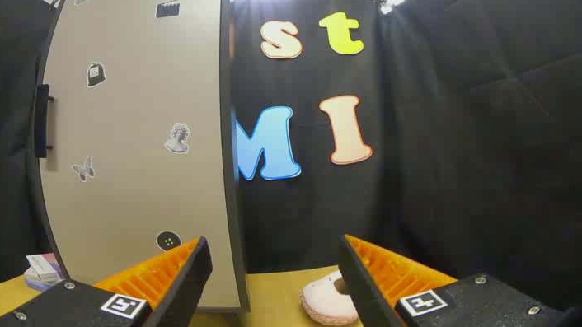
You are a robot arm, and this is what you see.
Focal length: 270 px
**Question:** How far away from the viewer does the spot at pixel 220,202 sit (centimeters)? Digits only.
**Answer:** 41.6

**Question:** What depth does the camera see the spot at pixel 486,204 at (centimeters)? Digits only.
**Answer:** 69.1

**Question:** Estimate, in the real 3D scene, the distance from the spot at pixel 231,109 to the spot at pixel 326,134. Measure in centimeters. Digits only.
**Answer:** 82.2

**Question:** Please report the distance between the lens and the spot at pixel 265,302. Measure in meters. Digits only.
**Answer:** 0.617

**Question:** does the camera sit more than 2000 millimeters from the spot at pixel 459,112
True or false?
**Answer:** false

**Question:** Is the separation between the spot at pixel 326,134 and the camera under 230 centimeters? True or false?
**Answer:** true

